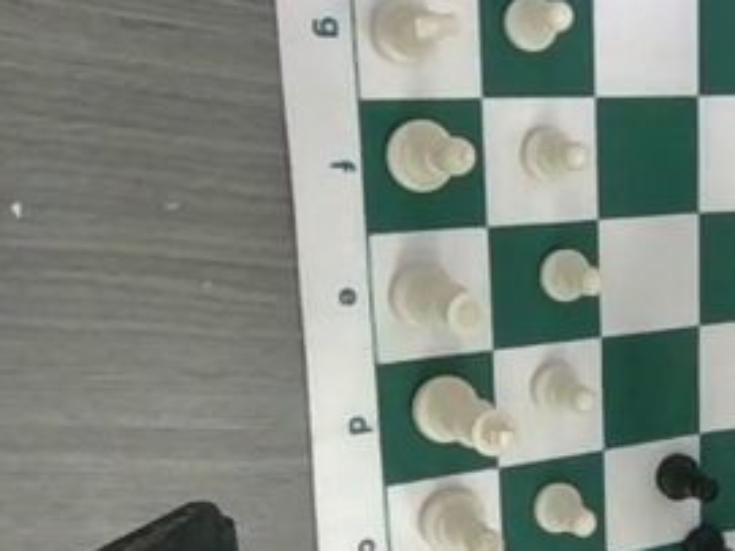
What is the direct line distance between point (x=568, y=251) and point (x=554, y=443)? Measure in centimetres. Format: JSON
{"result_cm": 6.1}
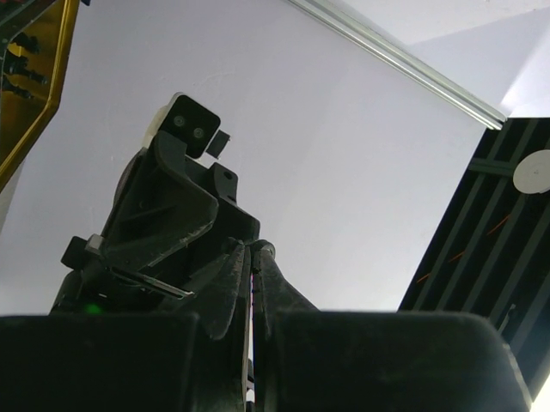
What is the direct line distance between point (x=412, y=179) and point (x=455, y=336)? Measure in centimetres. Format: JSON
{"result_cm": 93.2}
